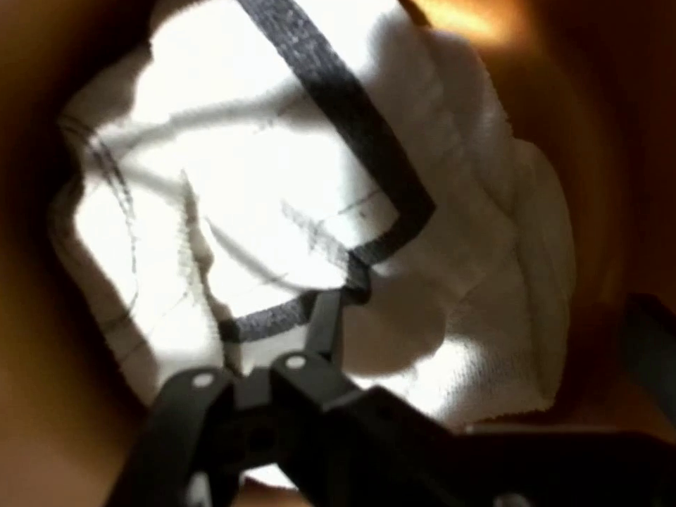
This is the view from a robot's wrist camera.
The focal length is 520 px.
How far are the white towel located at (324, 182) and pixel (215, 285) from each other (millimeters)? 50 millimetres
the depth at pixel (567, 303) (millimeters)? 198 millimetres
I need to know which of pixel (602, 258) and pixel (215, 285) is farther from the camera. pixel (602, 258)
How far does the white towel located at (324, 182) lie from the point of view of this shot (millimeters)? 153 millimetres
pixel (324, 62) further than 180 millimetres from cam no
